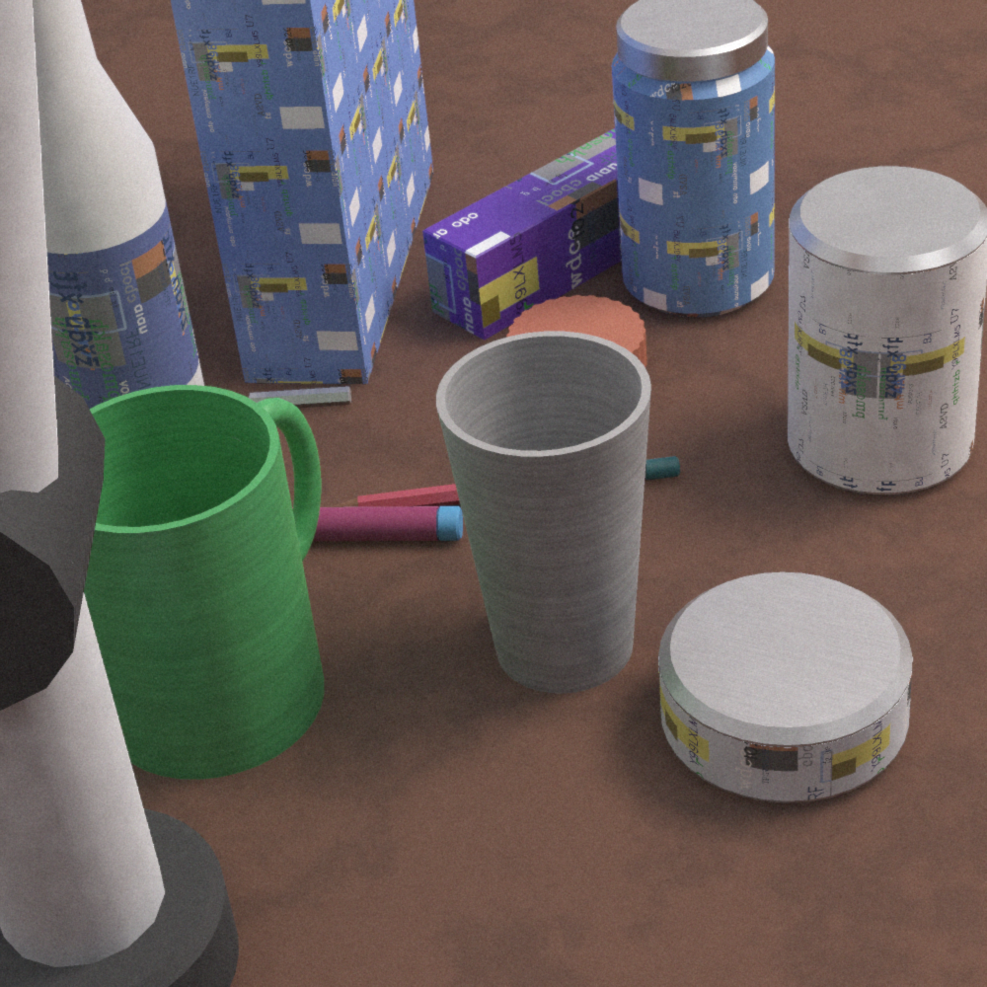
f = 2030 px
Straight-line distance, the point at (318, 304) to the mug located at (205, 578): twenty-four centimetres.
For the cup located at (552, 501) versus the jar located at (695, 153), closer to the camera is the cup.
Given the point at (852, 843) and the point at (308, 404), the farther one from the lens is the point at (308, 404).
The distance from the camera to the mug located at (205, 578) is sixty-six centimetres.
Seen from the camera, the point at (479, 513) lies at a depth of sixty-eight centimetres.
